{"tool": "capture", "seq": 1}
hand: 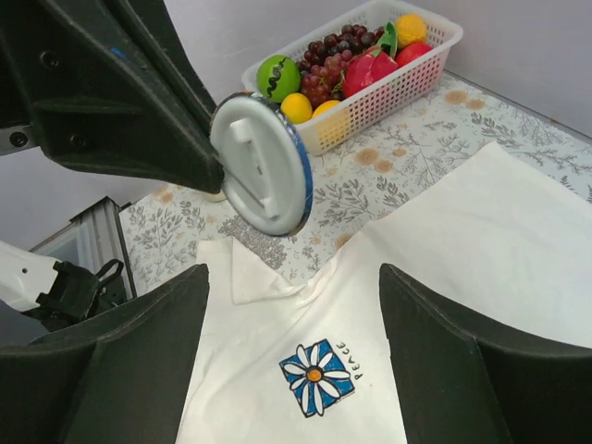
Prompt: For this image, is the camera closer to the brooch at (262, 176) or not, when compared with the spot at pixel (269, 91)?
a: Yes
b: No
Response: a

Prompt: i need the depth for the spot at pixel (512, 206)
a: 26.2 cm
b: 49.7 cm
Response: b

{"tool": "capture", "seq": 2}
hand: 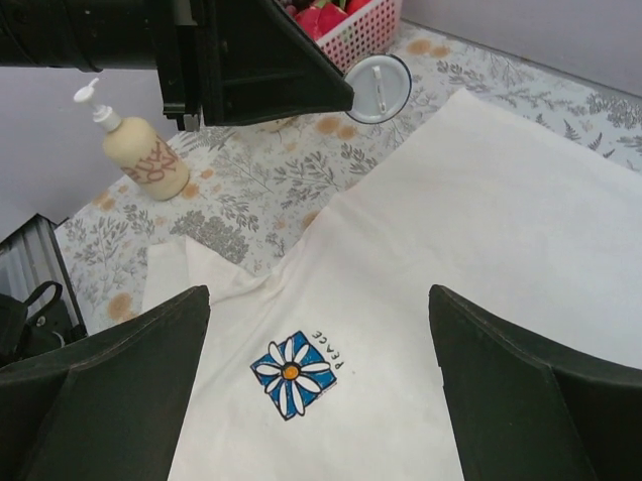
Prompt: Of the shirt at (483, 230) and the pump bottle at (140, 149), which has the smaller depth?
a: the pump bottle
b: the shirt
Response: b

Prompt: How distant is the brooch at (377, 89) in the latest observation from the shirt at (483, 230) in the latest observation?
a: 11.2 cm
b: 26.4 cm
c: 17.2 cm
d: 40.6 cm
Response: b

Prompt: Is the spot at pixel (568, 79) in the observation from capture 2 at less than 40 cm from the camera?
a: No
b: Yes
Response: a

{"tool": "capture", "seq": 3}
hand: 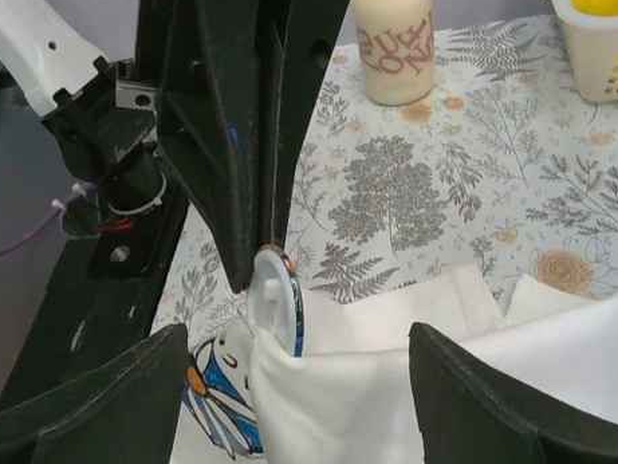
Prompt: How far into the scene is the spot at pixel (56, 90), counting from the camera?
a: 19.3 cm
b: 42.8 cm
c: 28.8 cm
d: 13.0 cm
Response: b

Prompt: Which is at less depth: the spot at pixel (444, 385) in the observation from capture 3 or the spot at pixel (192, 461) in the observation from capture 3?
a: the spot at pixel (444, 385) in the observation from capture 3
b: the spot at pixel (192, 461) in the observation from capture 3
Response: a

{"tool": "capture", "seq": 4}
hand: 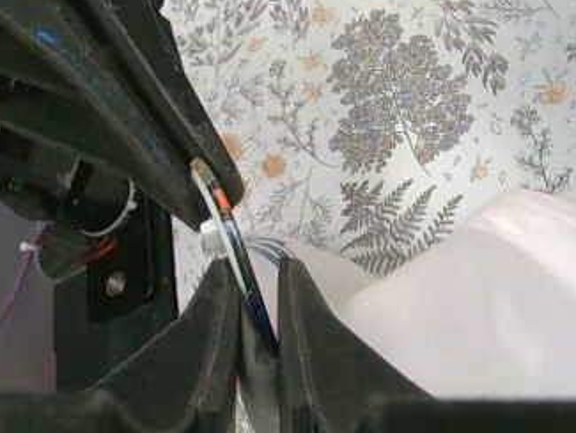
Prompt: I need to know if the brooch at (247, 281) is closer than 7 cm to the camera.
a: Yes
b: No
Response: b

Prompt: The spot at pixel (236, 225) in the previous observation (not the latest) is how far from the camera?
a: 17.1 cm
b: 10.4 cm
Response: a

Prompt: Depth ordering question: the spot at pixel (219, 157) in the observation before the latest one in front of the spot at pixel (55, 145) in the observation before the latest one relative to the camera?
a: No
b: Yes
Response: b

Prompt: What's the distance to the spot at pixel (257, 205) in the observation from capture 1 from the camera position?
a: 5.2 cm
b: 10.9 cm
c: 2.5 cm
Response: b

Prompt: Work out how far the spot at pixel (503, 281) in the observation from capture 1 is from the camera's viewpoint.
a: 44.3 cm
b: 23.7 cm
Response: a

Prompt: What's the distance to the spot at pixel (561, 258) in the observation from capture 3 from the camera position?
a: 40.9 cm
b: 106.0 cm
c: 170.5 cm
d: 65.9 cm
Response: a

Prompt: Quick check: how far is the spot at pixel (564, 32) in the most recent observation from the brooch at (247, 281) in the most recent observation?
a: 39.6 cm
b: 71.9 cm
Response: a

